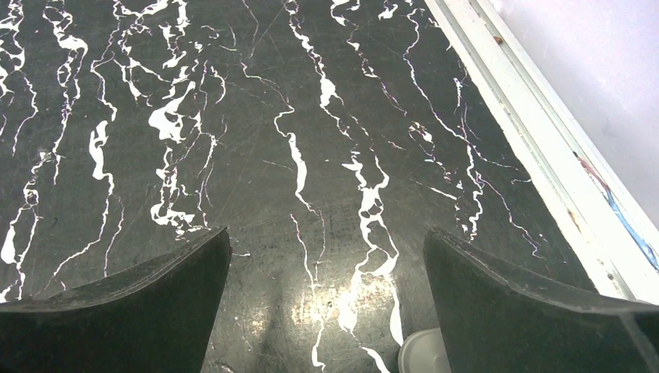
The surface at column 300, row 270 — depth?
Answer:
8.1 inches
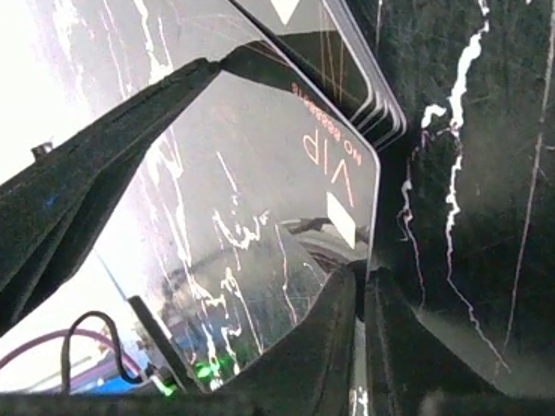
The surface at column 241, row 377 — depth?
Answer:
3.4 inches
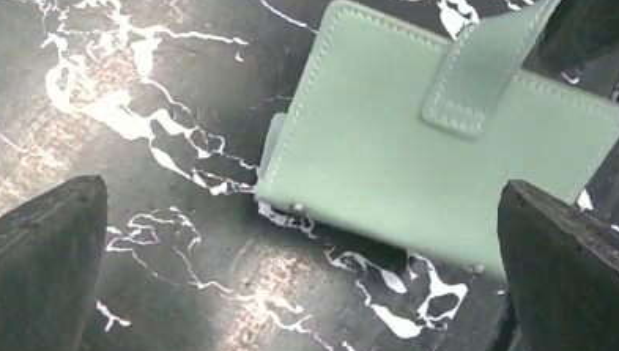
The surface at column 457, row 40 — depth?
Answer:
8.3 inches
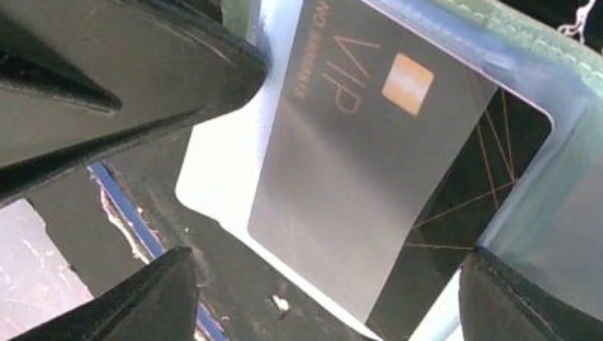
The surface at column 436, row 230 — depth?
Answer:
5.6 inches
